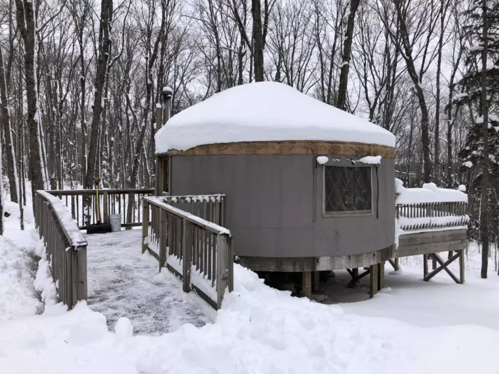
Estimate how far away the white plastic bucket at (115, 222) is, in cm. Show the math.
Edges: (115, 213), (115, 231)
Real size ≈ 37.6 cm
Size in pixels = 231 - 213 = 18 px
Focal length ≈ 390 px
Distance = focal length * real size / size in pixels = 390 * 37.6 / 18 = 814.7 cm
